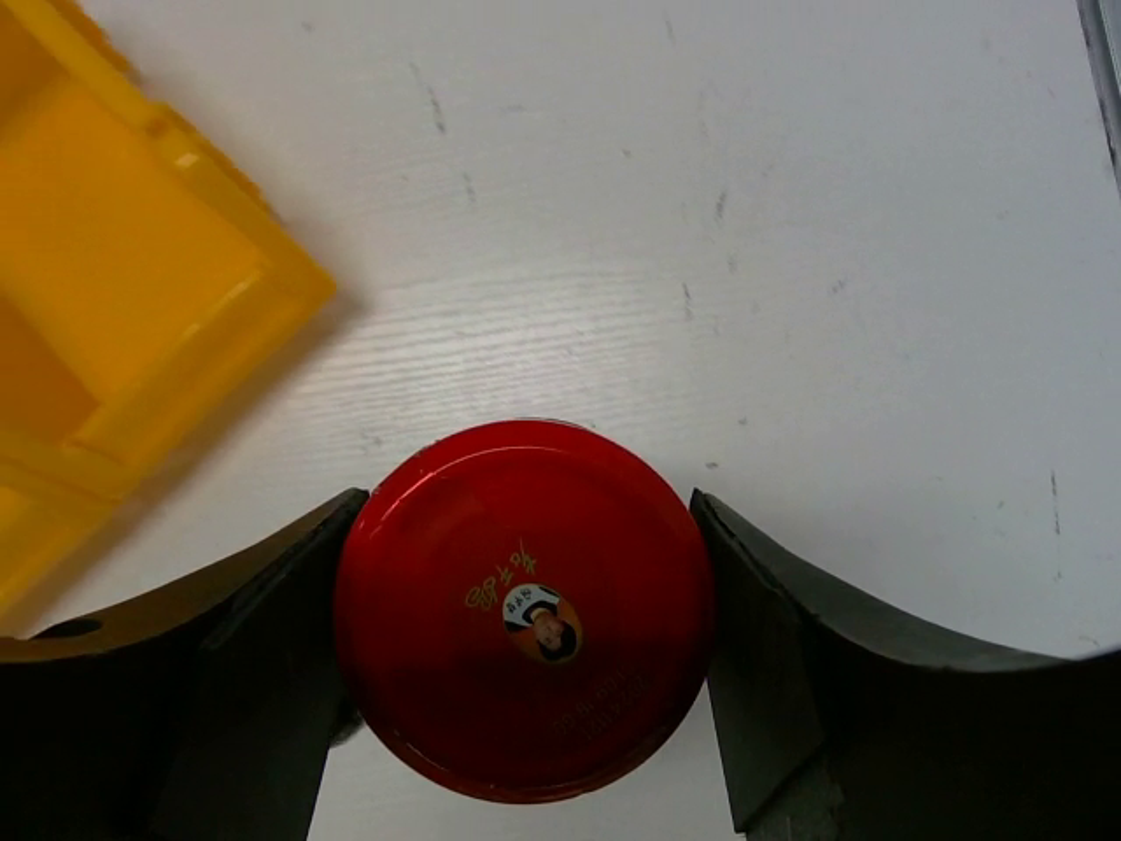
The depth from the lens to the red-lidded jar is 114 millimetres.
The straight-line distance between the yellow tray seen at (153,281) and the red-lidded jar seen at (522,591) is 256 millimetres.
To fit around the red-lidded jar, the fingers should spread 63 millimetres.
